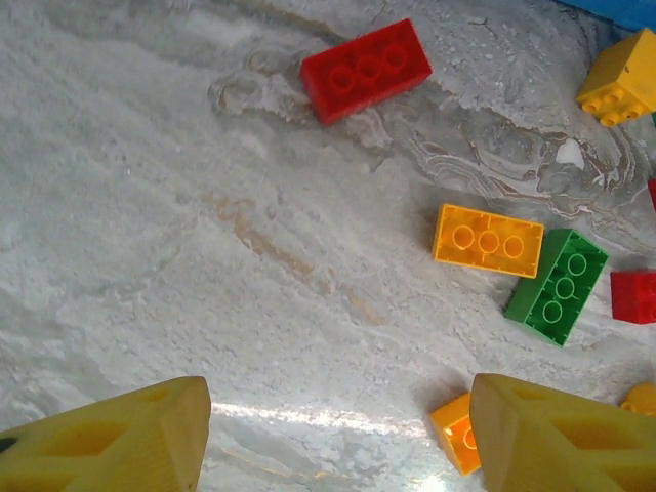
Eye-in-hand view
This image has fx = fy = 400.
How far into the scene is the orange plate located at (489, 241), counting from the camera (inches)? 9.0 inches
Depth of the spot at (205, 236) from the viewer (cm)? 21.7 centimetres
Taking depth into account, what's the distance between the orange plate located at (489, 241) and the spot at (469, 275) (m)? 0.028 metres
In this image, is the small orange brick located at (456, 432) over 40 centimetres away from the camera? nope
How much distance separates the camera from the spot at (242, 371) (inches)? 8.7 inches
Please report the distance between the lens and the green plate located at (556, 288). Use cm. 23.4 centimetres
